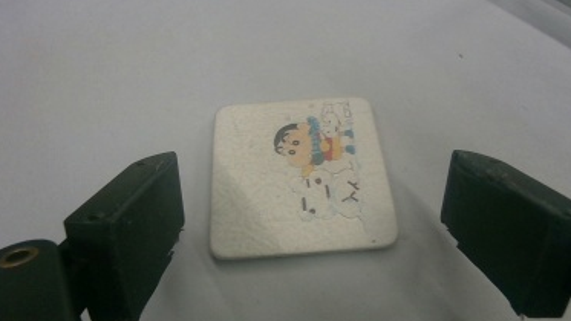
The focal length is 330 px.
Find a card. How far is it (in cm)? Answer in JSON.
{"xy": [303, 201], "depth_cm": 10.3}
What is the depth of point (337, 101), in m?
0.122
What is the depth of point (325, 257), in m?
0.101
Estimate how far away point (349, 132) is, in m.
0.115
